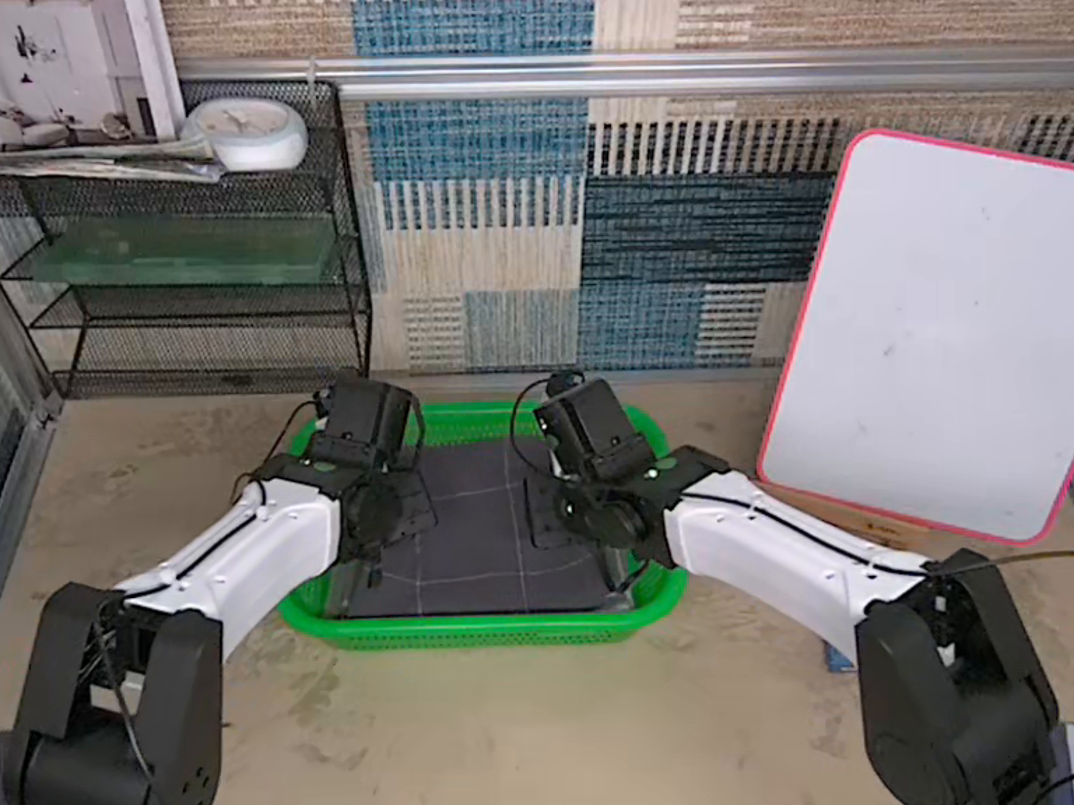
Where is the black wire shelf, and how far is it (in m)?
(248, 283), 0.948 m
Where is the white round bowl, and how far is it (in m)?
(246, 134), 0.910 m
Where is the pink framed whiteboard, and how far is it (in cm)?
(972, 308), 94.0 cm
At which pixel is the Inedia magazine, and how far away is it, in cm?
(59, 38), 84.6 cm
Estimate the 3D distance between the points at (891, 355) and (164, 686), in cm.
72.1
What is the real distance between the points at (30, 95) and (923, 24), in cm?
77.5
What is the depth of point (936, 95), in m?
1.006
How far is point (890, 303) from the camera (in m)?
0.956
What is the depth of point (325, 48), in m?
0.949
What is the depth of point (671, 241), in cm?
113.2
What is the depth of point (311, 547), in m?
0.687
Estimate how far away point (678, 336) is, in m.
1.238
